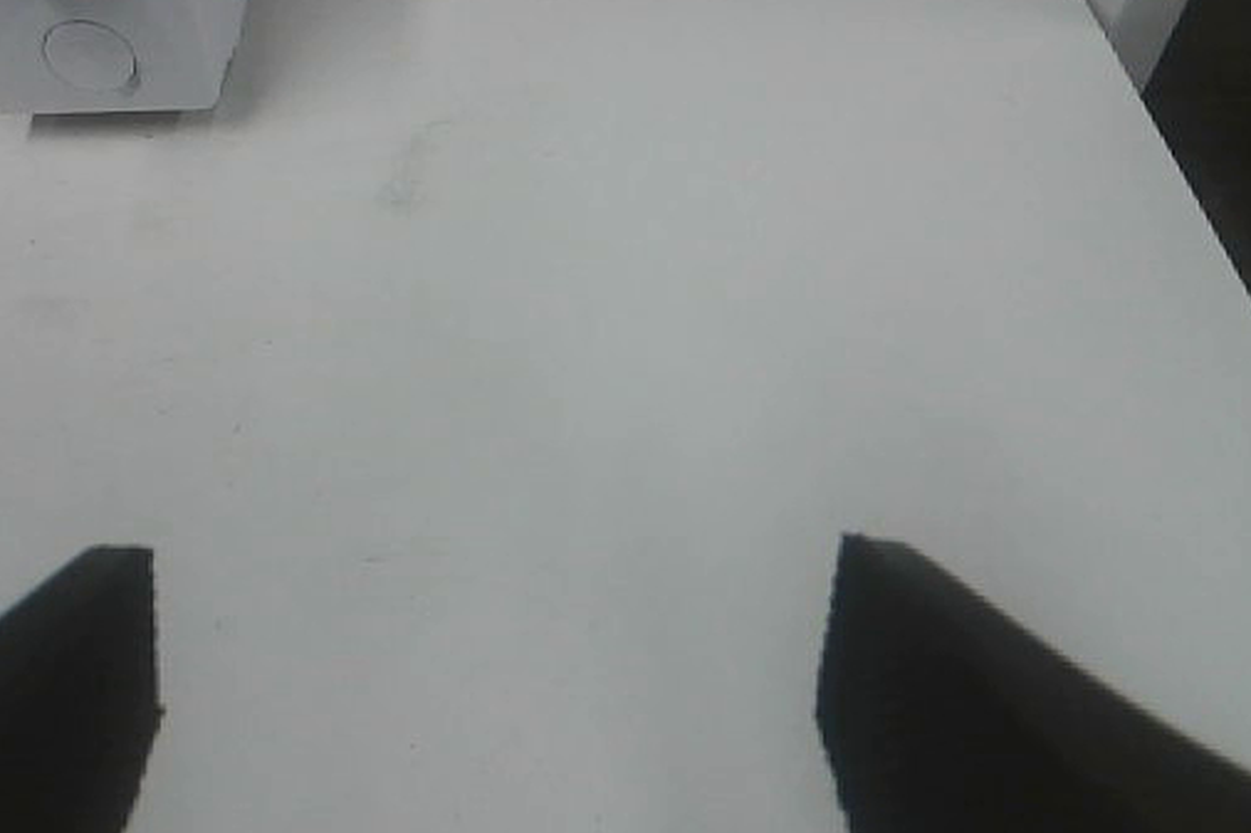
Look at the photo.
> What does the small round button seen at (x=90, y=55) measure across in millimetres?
about 35 millimetres
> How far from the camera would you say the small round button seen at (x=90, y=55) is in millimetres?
about 493 millimetres
